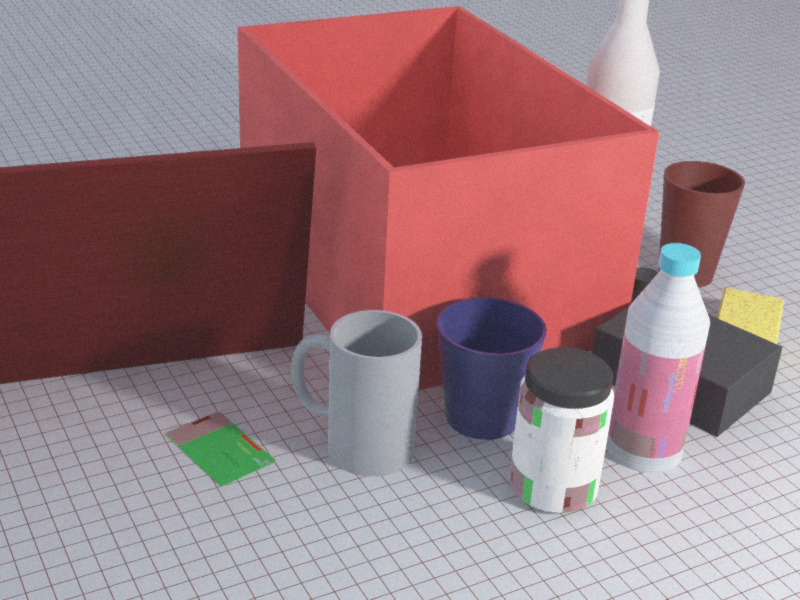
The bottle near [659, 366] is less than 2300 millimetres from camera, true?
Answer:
yes
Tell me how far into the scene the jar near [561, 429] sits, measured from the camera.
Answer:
From where the picture was taken, the jar near [561, 429] is about 899 millimetres away.
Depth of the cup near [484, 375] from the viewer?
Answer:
The estimated depth of the cup near [484, 375] from the camera is 979 millimetres.
